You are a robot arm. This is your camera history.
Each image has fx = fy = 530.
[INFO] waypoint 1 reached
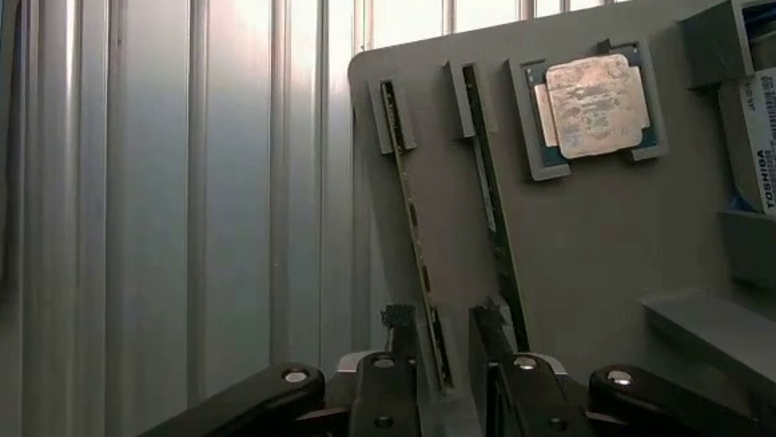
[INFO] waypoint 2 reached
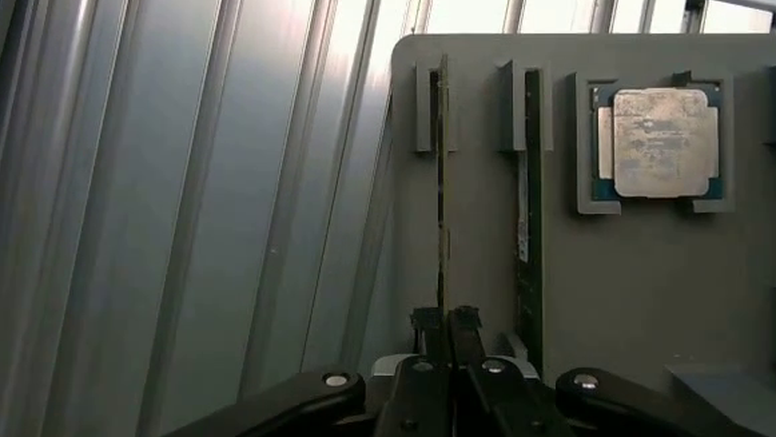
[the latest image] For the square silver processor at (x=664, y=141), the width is 4.3 cm.
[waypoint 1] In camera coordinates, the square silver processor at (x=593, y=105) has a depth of 23.6 cm.
